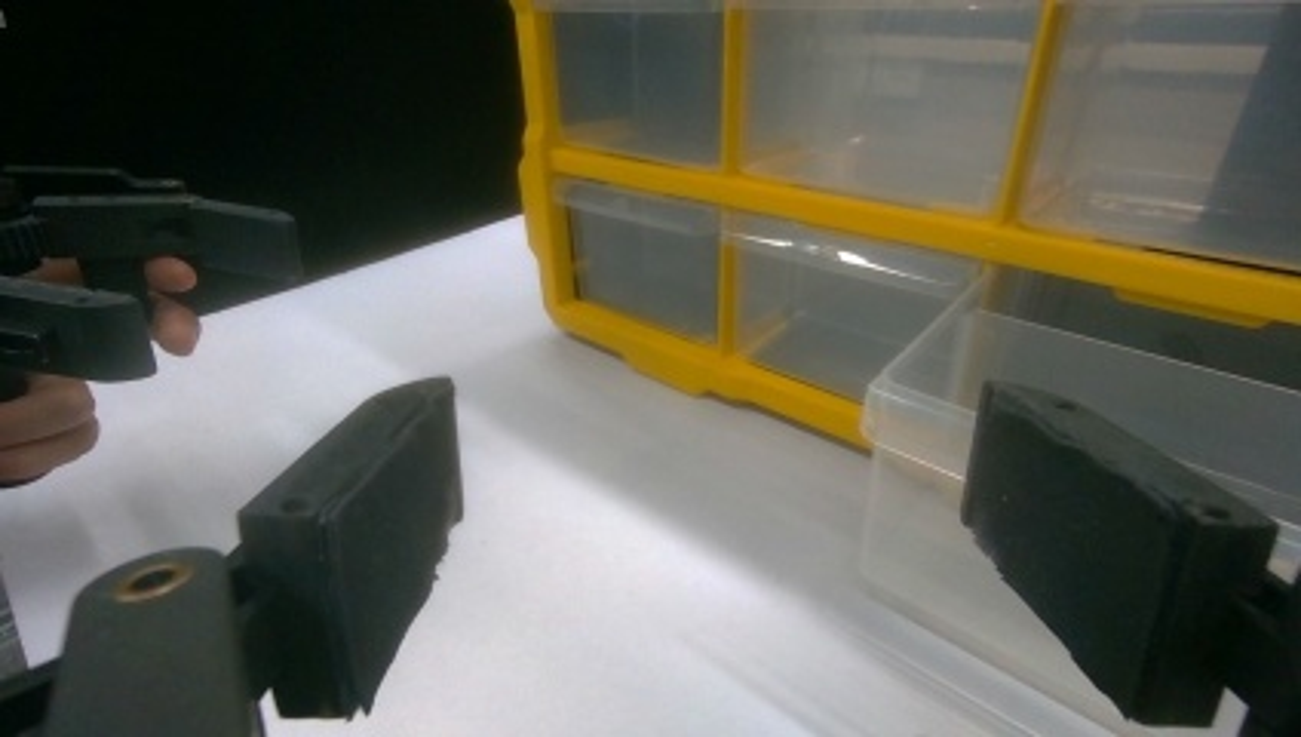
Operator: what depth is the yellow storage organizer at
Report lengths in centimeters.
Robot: 29.8
